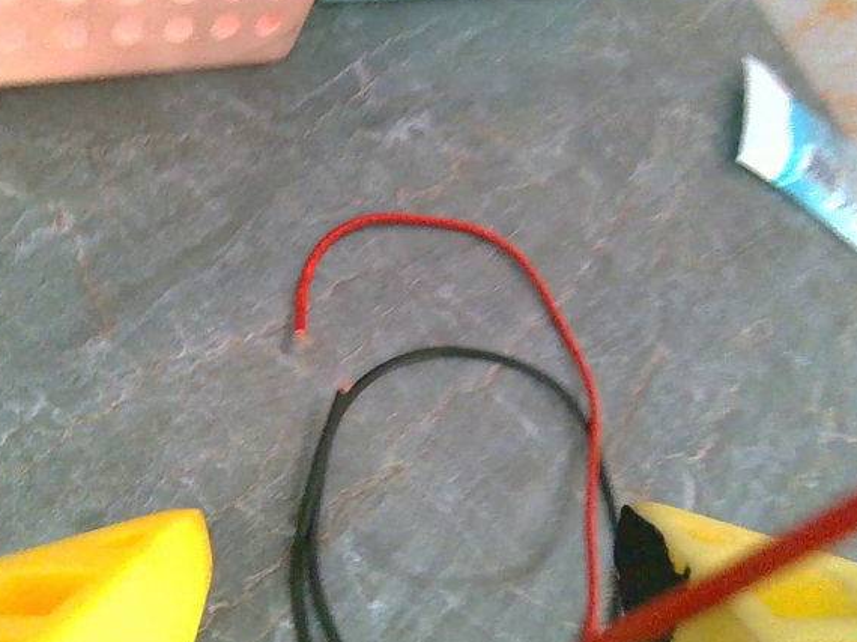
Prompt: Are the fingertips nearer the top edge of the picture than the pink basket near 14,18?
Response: no

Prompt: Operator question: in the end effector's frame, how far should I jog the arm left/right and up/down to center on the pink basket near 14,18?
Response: 98 mm left; 75 mm up

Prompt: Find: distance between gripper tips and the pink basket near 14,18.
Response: 154 mm

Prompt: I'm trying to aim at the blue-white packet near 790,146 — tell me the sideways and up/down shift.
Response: 213 mm right; 15 mm up

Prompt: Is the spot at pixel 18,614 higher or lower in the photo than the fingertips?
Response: lower

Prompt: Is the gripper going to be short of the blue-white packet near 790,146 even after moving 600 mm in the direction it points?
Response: no

